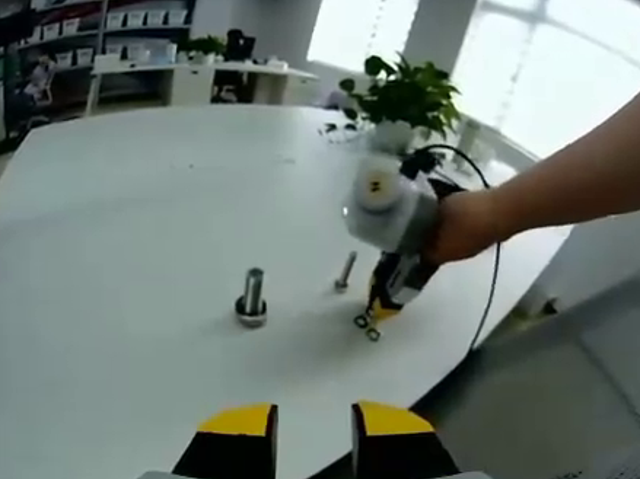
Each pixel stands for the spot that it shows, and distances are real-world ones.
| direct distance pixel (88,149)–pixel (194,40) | 289.8 cm |
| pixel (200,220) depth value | 45.8 cm |
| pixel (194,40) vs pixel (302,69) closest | Pixel (194,40) |
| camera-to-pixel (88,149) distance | 60.0 cm |
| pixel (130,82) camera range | 358.5 cm |
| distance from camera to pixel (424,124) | 95.3 cm |
